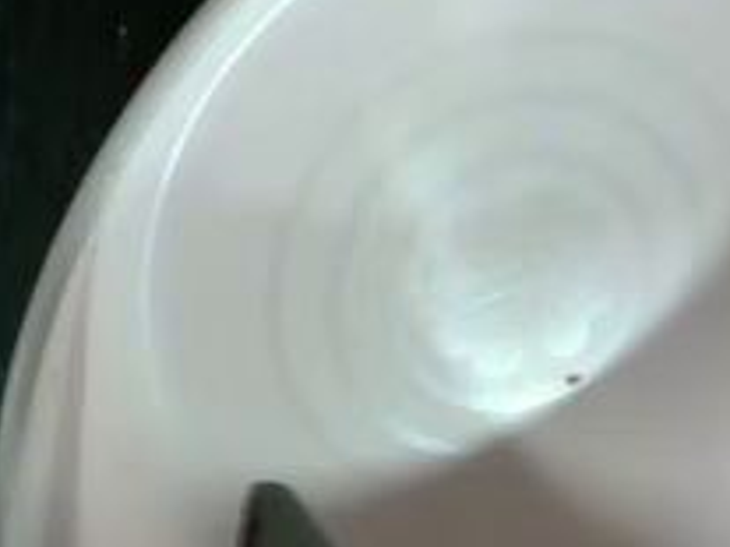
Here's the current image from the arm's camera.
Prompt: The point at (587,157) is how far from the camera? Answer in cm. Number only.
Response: 12.8

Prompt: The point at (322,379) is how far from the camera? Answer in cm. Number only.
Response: 13.3

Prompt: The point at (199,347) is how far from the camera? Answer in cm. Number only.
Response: 12.4

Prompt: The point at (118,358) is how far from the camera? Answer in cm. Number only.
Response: 11.9

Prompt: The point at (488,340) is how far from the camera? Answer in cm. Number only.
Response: 13.9

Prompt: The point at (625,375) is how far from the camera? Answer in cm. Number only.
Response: 14.4

